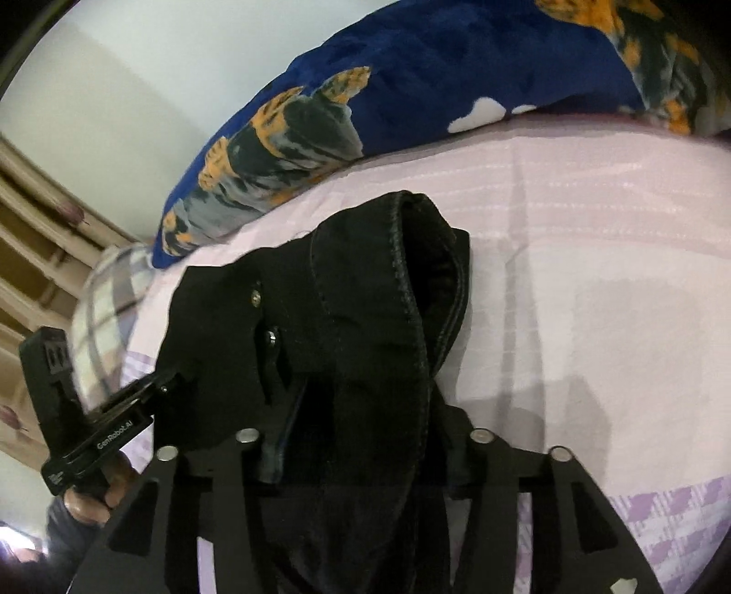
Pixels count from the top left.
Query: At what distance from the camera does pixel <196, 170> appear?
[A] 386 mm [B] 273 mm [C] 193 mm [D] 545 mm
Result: B
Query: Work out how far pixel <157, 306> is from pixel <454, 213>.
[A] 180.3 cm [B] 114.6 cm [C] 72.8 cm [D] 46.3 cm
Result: D
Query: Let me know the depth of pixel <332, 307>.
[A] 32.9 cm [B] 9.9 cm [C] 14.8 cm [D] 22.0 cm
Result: B
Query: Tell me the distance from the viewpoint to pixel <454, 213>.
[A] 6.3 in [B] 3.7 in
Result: A
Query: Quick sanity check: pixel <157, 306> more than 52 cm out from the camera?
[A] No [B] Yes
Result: A
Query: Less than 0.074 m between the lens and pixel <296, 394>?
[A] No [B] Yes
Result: A
